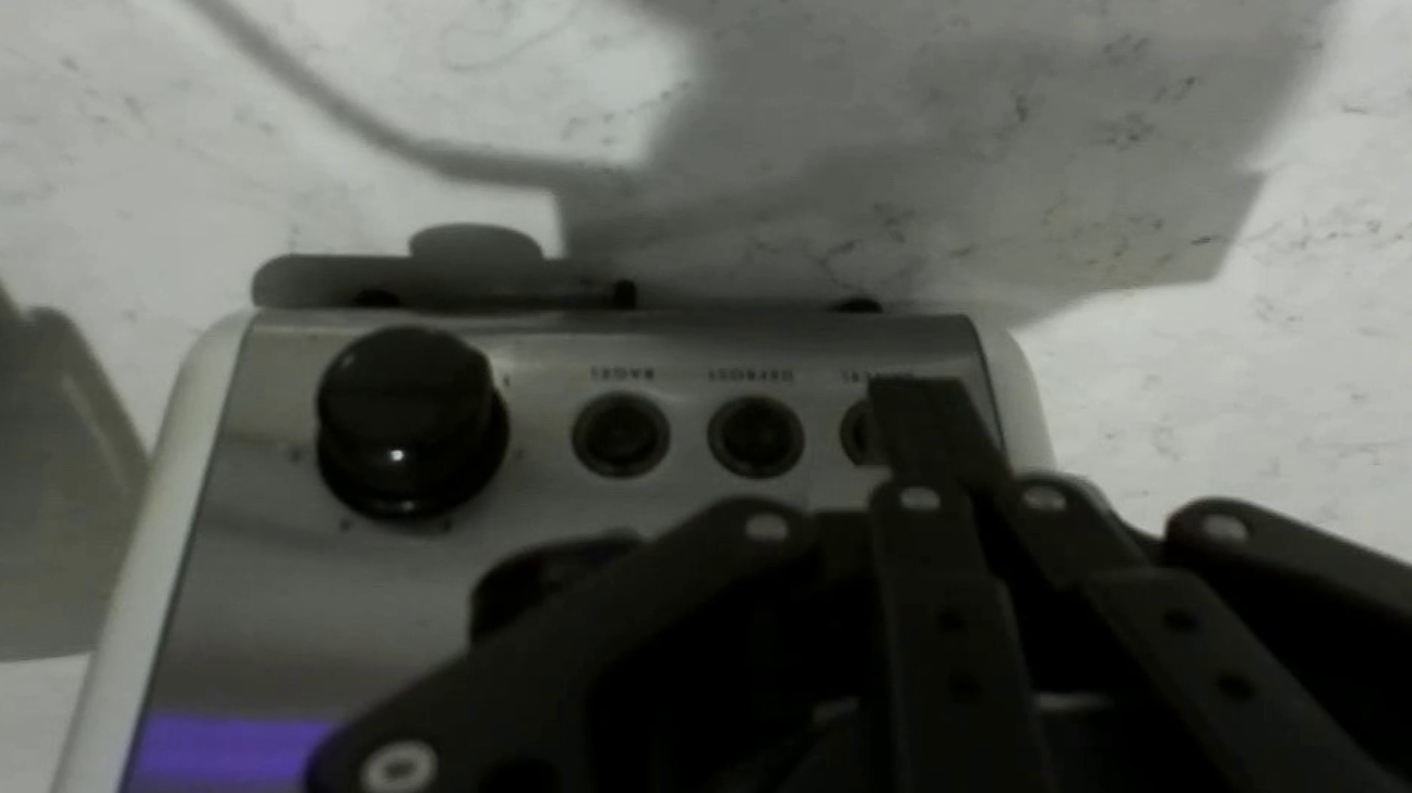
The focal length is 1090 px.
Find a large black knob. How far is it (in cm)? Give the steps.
Location: (412, 438)
Edge pixels: (413, 327), (413, 517)
Size in pixels = 517 - 327 = 190 px
Actual size: about 3.0 cm
Distance from the camera = focal length * actual size / size in pixels = 1090 * 3.0 / 190 = 17.2 cm
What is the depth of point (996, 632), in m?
0.095
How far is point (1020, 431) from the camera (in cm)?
18.9
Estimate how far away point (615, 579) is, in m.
0.110
